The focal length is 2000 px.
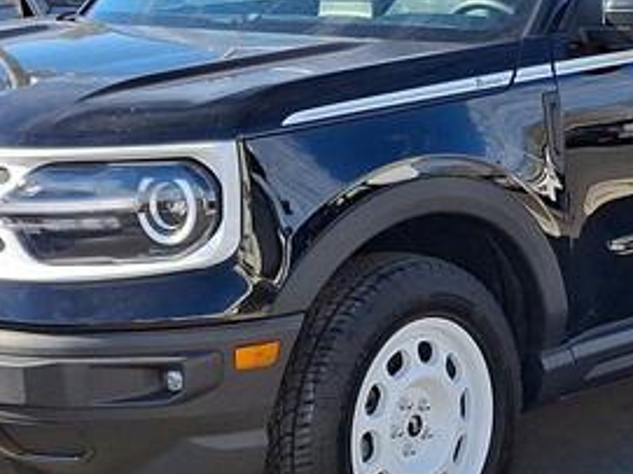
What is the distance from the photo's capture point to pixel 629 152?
18.1 feet

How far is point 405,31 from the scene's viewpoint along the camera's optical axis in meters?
5.44

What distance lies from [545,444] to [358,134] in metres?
1.83

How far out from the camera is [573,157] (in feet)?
17.6

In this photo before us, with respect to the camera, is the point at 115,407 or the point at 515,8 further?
the point at 515,8

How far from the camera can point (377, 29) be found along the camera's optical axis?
5494 mm

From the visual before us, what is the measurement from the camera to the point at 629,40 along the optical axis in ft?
18.0

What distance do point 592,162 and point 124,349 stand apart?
1567 millimetres

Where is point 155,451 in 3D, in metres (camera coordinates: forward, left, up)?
(4.56, 0.37, -0.49)

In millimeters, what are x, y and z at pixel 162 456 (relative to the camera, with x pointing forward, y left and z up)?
(4563, 350, -499)

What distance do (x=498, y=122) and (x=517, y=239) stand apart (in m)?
0.31

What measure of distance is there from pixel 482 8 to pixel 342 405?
130cm

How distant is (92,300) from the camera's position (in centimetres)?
449

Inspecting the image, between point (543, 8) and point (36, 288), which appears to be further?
point (543, 8)

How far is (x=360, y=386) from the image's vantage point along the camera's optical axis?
15.8 feet

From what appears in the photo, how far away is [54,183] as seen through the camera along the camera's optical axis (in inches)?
178

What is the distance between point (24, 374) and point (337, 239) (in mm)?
807

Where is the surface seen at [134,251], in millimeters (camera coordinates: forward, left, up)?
(4538, 411, -32)

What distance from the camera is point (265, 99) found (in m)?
4.68

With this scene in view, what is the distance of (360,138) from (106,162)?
655 mm
